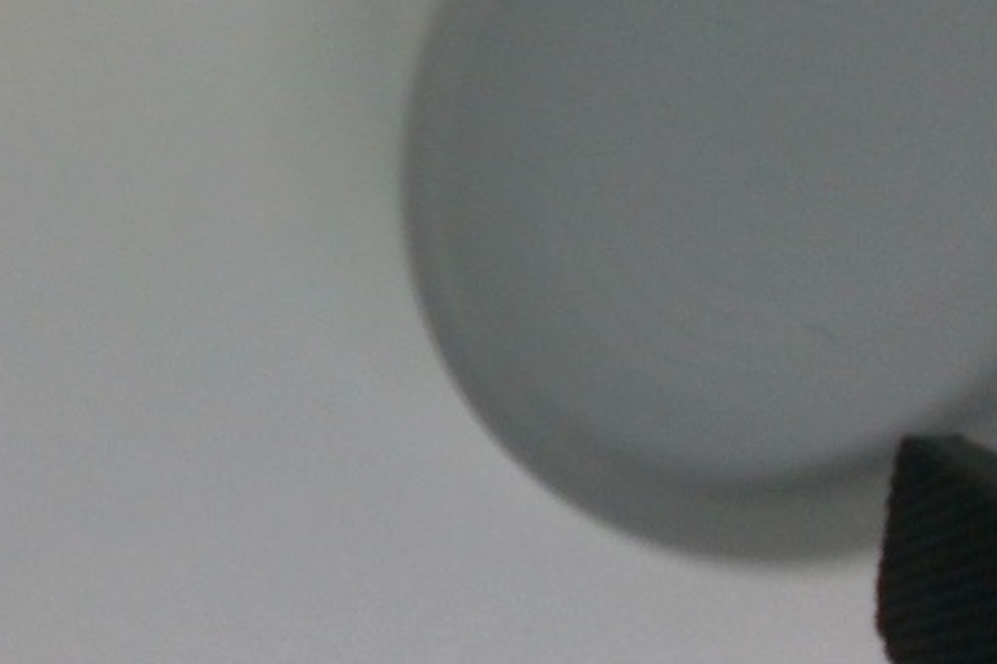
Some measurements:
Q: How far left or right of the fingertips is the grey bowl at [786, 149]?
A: Something like 10.0 centimeters right.
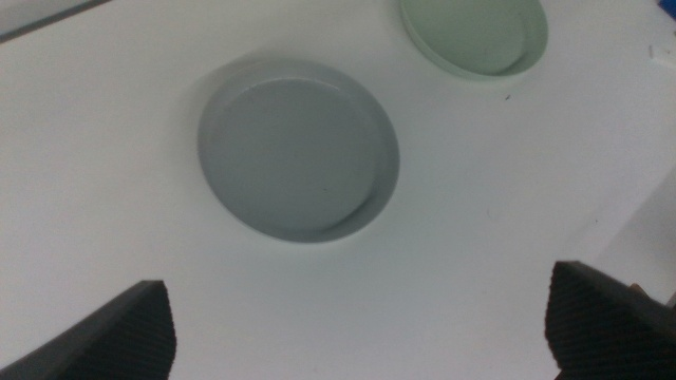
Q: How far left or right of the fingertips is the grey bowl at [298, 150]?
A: Something like 4.1 centimeters left.
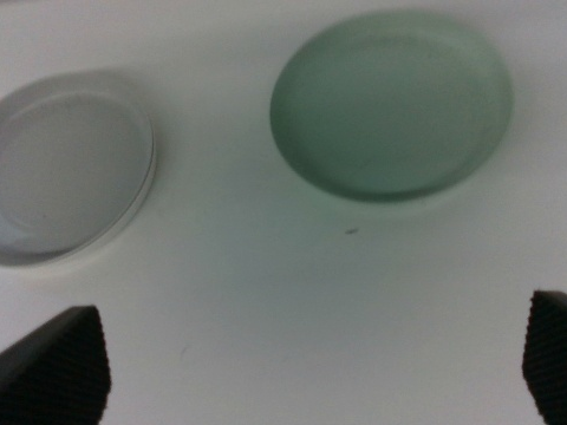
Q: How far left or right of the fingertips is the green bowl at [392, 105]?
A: Something like 7.0 centimeters right.
